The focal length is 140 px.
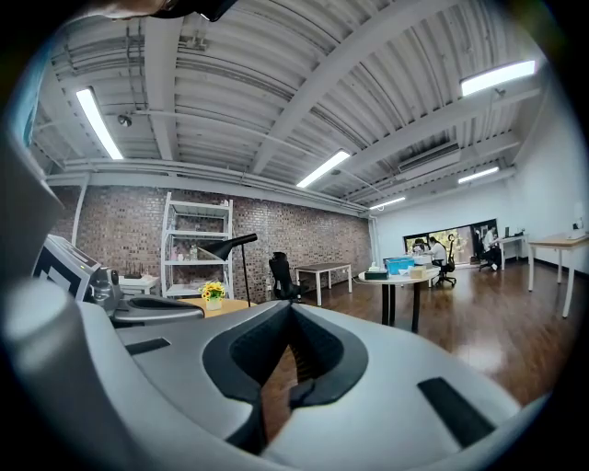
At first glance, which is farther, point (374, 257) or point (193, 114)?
point (374, 257)

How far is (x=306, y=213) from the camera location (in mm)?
3856

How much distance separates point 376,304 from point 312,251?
80.07 inches

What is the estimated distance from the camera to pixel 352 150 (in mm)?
2425

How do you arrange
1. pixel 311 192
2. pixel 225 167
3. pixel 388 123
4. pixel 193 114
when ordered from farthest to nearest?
pixel 311 192 → pixel 225 167 → pixel 388 123 → pixel 193 114

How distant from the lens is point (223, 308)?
805mm

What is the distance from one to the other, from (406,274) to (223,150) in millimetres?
3350

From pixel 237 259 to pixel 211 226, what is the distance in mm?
836

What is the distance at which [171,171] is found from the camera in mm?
1924

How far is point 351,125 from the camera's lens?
1.826 metres

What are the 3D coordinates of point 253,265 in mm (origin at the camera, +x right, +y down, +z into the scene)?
(-769, 765, 2811)

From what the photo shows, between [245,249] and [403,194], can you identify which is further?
[403,194]

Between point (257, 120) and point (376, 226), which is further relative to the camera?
point (376, 226)

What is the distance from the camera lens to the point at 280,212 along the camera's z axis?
340.9 centimetres

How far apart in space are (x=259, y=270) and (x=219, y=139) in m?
2.639

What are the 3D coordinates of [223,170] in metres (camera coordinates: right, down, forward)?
(-1.214, -1.062, 2.271)

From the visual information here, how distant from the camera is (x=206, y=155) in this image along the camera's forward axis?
89.50 inches

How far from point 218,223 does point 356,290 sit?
3666mm

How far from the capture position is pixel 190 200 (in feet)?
7.611

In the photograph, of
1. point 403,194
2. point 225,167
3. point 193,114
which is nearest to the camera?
point 193,114

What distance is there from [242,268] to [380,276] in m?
2.394

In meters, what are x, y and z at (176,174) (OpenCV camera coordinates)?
(-2.181, -1.050, 2.115)

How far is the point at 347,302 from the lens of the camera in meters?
2.549
